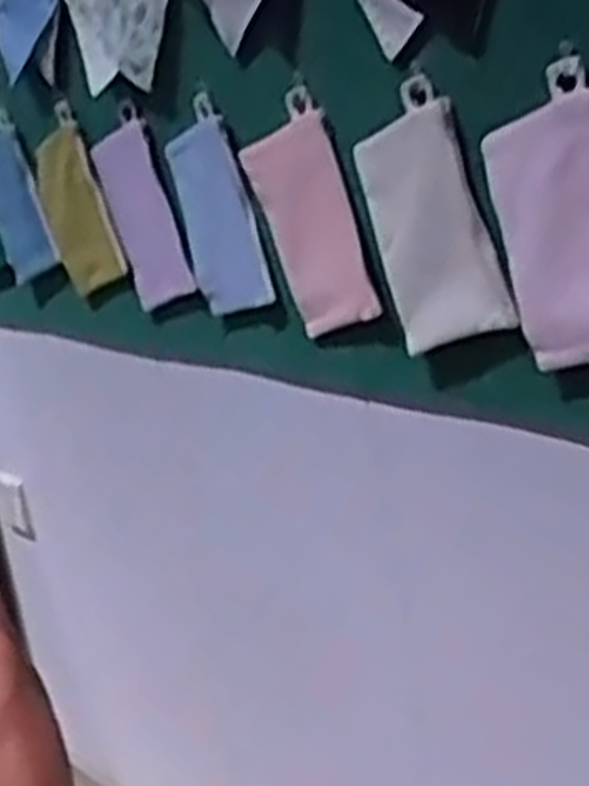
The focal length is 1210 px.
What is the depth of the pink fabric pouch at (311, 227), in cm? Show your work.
Edge pixels: (290, 89), (365, 321)
True size ≈ 22.4 cm
Size in the image = √((365 - 290)² + (321 - 89)²) = 244 px
Distance from the camera = focal length · true size / size in the image = 1210 · 22.4 / 244 = 111.1 cm
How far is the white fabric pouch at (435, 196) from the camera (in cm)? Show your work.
Edge pixels: (403, 81), (480, 334)
True size ≈ 21.7 cm
Size in the image = √((480 - 403)² + (334 - 81)²) = 264 px
Distance from the camera = focal length · true size / size in the image = 1210 · 21.7 / 264 = 99.5 cm
